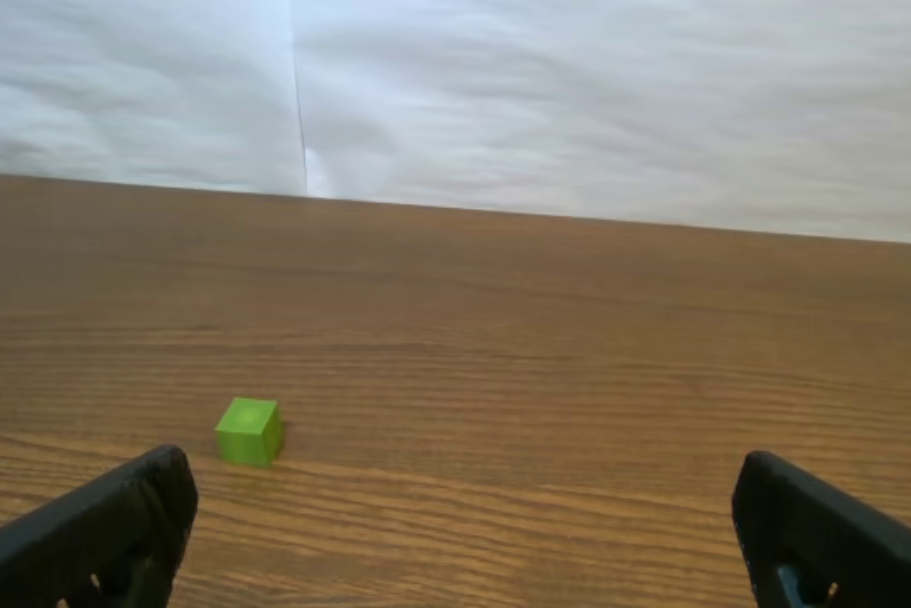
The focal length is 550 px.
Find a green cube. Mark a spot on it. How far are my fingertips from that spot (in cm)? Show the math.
Where the fingertips would meet: at (463, 479), depth: about 9.9 cm
Green cube: at (248, 429), depth: about 30.1 cm
Ahead = object depth - fingertip depth = 30.1 - 9.9 = 20.2 cm
Right of the fingertips: about -11.6 cm
Down from the fingertips: about 3.5 cm
Distance = sqrt(ahead^2 + right^2 + down^2) = sqrt(20.2^2 + (-11.6)^2 + 3.5^2) = 23.6 cm
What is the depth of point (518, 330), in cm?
44.0
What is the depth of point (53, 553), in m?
0.068
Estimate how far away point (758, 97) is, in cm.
54.4
